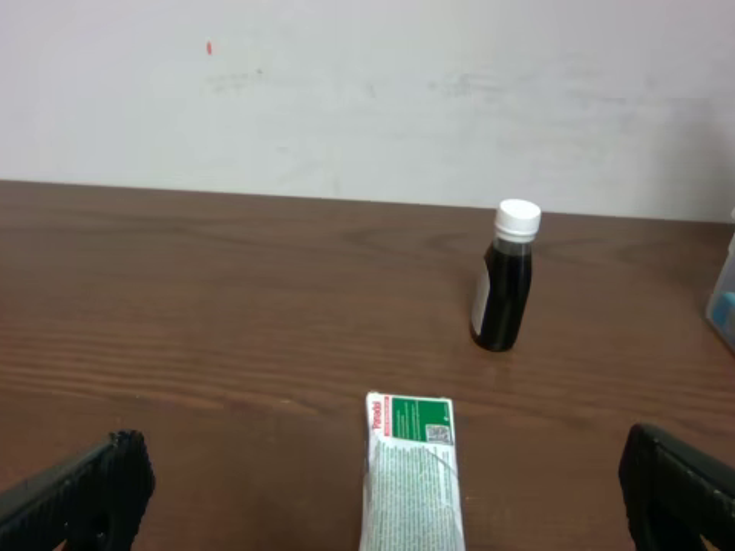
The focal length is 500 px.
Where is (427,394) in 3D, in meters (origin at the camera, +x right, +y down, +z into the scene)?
(0.042, 0.082, 0.345)

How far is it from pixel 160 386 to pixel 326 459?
0.432ft

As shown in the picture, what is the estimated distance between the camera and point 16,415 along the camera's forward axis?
0.315 metres

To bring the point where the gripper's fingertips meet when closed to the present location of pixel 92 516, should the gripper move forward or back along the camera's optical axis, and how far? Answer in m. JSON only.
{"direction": "back", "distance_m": 0.017}

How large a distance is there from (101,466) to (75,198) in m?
0.617

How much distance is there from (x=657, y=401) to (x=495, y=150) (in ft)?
1.103

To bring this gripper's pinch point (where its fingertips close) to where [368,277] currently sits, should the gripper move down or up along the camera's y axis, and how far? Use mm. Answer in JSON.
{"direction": "up", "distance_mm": 32}

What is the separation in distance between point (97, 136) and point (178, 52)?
15.4 centimetres

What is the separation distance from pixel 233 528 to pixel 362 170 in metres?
0.438

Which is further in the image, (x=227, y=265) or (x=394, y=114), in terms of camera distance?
(x=394, y=114)

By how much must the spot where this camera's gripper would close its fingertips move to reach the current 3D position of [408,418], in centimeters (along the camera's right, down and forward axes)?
(2.3, 4.8, 19.0)

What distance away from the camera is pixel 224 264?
483 mm

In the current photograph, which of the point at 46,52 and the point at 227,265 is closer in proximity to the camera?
the point at 227,265

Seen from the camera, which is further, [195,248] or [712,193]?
[712,193]

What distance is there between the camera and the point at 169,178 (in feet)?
2.068

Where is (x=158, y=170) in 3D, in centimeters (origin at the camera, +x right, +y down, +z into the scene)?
(-26.2, -13.2, 62.6)

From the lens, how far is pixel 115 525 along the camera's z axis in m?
0.084

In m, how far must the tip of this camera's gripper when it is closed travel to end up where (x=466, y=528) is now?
0.201

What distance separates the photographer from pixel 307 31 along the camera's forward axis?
20.94 inches

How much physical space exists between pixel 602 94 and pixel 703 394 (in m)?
0.342

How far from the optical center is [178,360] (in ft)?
1.193

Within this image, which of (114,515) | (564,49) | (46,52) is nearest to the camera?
(114,515)

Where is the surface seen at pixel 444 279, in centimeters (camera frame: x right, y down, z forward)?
(7.3, 0.4, 47.3)

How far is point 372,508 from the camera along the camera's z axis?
0.767 feet

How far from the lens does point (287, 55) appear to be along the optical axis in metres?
0.546

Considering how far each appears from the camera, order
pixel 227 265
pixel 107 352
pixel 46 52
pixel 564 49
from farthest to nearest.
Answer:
pixel 46 52, pixel 564 49, pixel 227 265, pixel 107 352

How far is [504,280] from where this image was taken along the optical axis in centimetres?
35.5
